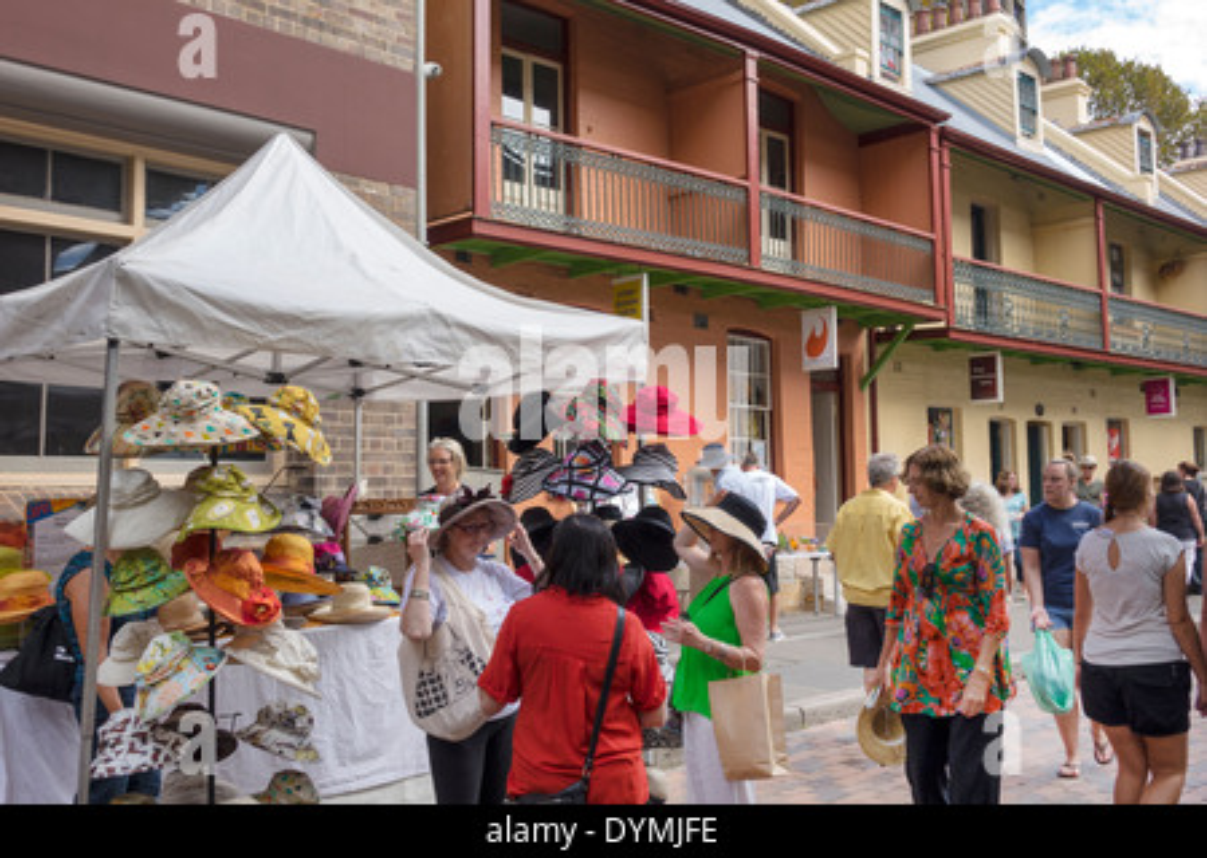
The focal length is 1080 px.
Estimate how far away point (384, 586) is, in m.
5.488
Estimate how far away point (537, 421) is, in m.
4.906
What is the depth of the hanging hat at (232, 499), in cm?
407.8
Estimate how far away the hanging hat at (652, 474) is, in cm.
478.9
